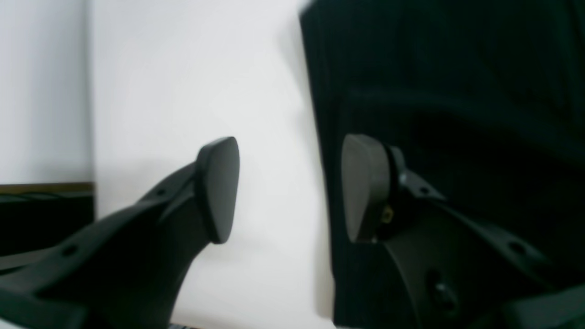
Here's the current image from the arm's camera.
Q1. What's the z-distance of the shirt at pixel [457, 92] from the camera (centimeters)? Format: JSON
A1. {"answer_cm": 17.6}

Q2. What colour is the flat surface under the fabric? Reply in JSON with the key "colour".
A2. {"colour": "white"}

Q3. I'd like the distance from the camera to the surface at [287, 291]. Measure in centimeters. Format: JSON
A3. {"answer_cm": 21.6}

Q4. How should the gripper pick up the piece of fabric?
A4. Pinch it gently at an edge or a raised fold and lift slowly so it doesn't slip or bunch up.

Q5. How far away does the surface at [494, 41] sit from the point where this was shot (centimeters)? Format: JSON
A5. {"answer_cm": 16.9}

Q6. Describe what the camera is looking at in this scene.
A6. A dark piece of fabric with loose folds lies on a pale, flat surface, filling much of the right side of the view. Two black gripper fingers reach in from the bottom of the image. Beyond the edge of the surface on the left there is a darker, blurry area.

